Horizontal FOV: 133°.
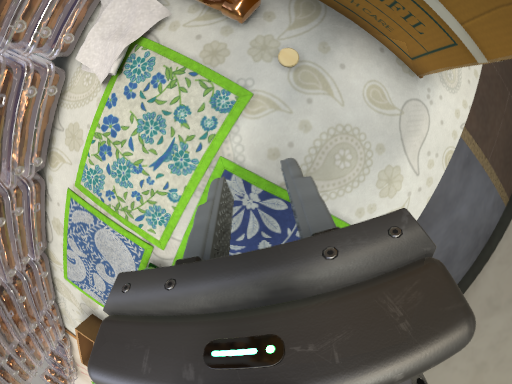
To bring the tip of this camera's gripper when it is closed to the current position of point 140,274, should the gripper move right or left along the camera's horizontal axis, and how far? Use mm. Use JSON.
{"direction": "left", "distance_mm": 43}

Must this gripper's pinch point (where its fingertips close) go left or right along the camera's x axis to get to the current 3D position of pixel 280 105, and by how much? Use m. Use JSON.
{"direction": "right", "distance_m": 0.024}

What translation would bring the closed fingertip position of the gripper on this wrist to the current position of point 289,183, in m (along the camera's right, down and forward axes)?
(0.018, 0.003, -0.035)

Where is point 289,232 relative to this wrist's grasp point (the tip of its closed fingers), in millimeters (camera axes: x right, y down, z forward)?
(37, 53, 88)

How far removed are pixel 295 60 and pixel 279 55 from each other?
1.6cm

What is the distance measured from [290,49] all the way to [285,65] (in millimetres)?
18

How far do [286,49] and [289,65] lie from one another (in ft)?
0.056

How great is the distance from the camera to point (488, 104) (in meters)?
0.795

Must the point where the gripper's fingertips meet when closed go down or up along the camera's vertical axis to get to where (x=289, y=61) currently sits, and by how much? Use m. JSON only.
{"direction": "up", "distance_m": 0.116}

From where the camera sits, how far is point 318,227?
0.084 metres

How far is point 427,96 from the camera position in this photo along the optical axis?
0.620ft

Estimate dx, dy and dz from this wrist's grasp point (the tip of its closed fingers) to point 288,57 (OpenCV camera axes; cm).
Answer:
(3.1, -12.0, 2.9)

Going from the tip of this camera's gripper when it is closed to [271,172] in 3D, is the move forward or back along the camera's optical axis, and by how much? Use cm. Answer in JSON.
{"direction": "forward", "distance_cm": 7.1}

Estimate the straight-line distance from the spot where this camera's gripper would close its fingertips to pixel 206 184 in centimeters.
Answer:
9.0

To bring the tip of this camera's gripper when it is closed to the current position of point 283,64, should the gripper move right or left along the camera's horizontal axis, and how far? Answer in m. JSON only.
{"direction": "right", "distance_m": 0.026}

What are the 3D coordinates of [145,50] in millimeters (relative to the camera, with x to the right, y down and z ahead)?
(-117, -150, 181)

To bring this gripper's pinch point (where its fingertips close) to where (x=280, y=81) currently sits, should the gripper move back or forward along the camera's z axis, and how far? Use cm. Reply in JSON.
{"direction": "forward", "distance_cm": 4.2}

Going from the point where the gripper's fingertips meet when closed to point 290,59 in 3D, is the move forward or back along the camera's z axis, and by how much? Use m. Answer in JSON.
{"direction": "forward", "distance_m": 0.030}

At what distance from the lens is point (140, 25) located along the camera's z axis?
0.546 ft

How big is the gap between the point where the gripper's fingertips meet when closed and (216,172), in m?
0.080
